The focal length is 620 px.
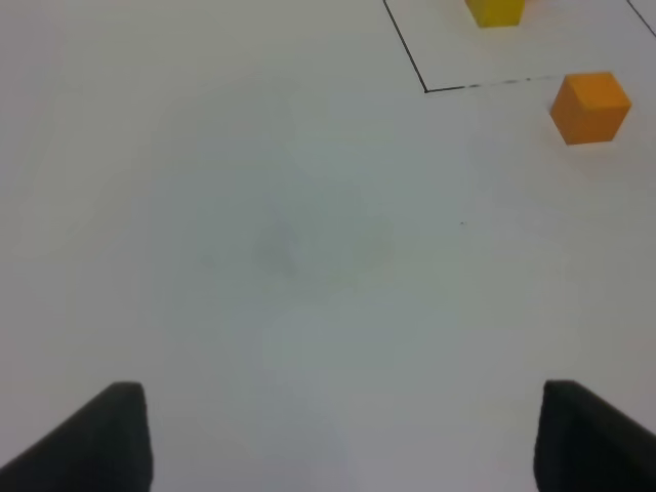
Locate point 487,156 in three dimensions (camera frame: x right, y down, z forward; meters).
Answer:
(0.124, -0.067, 0.485)

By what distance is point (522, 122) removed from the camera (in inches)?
19.93

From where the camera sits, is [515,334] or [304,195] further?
[304,195]

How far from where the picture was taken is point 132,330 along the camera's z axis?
395 mm

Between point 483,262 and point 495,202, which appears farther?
point 495,202

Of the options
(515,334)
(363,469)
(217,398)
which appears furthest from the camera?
(515,334)

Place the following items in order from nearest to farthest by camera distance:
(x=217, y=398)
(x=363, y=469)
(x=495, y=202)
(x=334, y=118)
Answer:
(x=363, y=469), (x=217, y=398), (x=495, y=202), (x=334, y=118)

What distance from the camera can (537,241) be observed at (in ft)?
1.433

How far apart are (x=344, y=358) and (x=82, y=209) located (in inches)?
8.70

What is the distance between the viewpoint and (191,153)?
0.486m

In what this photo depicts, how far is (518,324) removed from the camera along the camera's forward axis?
398 mm

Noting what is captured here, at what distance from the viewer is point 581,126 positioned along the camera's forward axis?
47.5cm

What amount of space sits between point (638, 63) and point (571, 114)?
125 mm

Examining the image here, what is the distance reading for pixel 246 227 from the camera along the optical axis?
0.444 metres

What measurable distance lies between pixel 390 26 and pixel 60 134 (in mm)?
304

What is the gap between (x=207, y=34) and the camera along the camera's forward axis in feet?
1.883

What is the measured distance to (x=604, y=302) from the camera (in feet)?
1.336

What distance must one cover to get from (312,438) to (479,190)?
22.2cm

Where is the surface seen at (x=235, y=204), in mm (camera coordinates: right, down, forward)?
(-67, -28, 455)

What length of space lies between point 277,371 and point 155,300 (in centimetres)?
9.6

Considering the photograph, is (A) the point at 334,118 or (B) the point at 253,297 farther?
(A) the point at 334,118

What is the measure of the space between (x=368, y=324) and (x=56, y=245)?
8.72 inches

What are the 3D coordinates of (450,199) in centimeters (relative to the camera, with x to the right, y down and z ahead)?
(9.1, -3.2, 45.9)
